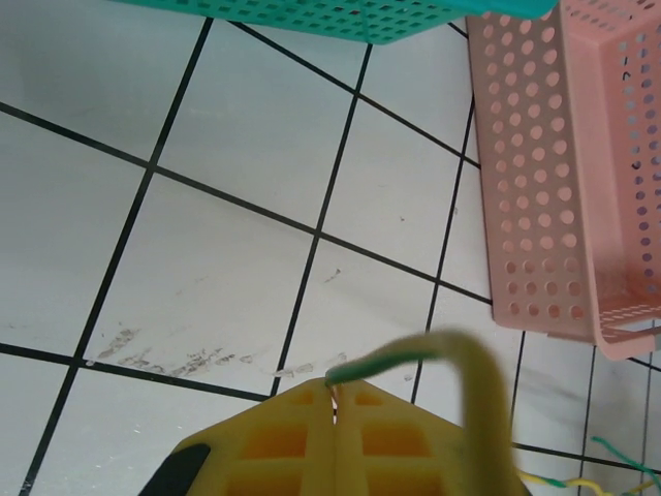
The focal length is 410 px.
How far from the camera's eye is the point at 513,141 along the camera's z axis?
0.924 feet

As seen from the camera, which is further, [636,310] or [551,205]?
[636,310]

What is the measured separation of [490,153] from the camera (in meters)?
0.302

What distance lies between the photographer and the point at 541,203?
0.259m

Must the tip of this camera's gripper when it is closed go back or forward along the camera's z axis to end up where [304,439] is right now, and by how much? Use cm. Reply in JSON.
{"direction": "back", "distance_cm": 2.0}

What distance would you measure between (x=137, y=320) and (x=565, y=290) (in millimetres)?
246

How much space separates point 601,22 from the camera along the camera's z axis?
0.377 m

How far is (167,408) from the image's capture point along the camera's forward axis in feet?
0.666

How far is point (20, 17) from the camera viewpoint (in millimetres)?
187

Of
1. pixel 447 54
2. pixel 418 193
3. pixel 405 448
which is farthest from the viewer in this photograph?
pixel 447 54

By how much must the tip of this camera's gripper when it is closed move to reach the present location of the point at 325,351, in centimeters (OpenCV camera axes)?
(-0.3, 2.7, 15.3)

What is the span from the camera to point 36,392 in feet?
0.587

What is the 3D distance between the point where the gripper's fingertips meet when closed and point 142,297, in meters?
0.144

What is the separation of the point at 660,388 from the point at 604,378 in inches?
4.01

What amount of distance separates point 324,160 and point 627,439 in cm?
39.5

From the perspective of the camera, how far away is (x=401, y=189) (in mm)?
283

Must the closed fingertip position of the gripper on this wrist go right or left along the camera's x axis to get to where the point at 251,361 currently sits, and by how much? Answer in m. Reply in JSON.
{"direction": "left", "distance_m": 0.044}

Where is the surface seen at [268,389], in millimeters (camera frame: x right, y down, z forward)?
(-34, 78, 228)

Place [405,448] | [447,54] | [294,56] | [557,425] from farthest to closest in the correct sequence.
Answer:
[557,425], [447,54], [294,56], [405,448]

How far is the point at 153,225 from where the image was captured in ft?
0.679

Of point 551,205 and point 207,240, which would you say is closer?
point 207,240

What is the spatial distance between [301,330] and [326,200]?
80 millimetres

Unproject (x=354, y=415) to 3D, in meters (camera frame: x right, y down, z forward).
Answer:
(0.005, 0.030, 0.074)

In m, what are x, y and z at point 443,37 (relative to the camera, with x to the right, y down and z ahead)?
(0.089, -0.165, 0.314)

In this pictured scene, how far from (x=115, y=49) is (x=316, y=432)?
0.715 feet

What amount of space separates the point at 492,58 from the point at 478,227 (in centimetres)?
12.5
